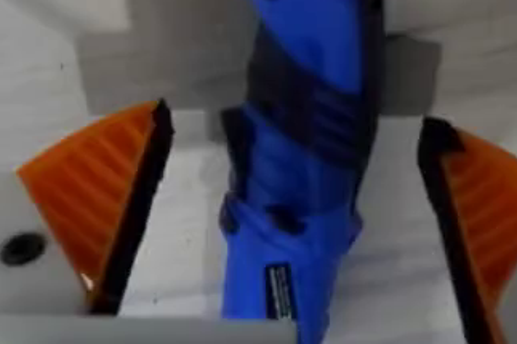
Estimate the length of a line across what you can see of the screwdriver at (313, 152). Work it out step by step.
Physical span ~ 5.0 cm
Edge pixels: (226, 141), (367, 160)
Apparent span = sqrt((367 - 226)**2 + (160 - 141)**2) = 142 px
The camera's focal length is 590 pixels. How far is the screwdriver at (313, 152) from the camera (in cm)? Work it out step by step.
Distance = focal length * physical span / apparent span = 590 * 5.0 / 142 = 20.8 cm
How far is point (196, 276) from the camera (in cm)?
27.6
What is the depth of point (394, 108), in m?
0.232
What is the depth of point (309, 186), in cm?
19.8
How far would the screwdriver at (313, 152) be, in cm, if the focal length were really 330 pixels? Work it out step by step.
Distance = focal length * physical span / apparent span = 330 * 5.0 / 142 = 11.6 cm
